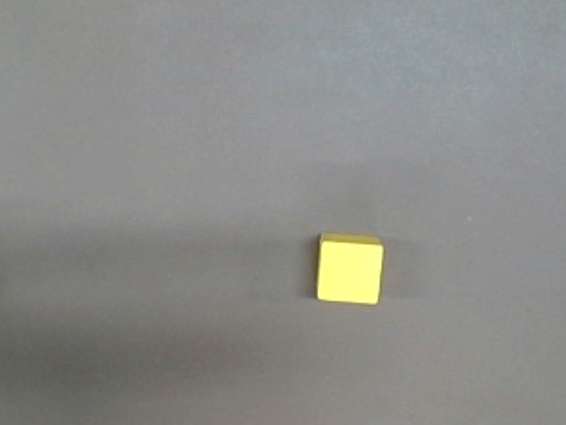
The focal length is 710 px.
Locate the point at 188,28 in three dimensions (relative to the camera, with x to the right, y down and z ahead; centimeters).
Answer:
(-7.7, -15.0, 59.7)

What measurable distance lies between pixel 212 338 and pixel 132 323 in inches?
2.87

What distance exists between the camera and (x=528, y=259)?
609 mm

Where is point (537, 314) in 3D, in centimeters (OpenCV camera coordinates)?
(22.6, 9.1, 61.5)

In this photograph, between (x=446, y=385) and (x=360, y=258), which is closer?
(x=360, y=258)

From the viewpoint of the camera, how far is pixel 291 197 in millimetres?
611

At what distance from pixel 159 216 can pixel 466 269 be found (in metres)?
0.271

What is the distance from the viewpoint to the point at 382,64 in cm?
59.5

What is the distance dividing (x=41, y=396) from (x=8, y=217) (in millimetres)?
166

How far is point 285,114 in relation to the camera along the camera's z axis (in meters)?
0.603

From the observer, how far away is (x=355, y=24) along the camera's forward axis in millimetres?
592

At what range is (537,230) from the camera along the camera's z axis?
23.87 inches

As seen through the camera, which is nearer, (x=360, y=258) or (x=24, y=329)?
(x=360, y=258)

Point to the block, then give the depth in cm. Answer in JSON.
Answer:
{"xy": [351, 272], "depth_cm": 56.7}

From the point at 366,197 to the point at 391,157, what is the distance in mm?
40

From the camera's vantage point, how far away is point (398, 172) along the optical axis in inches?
23.82

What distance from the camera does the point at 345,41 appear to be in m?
0.594
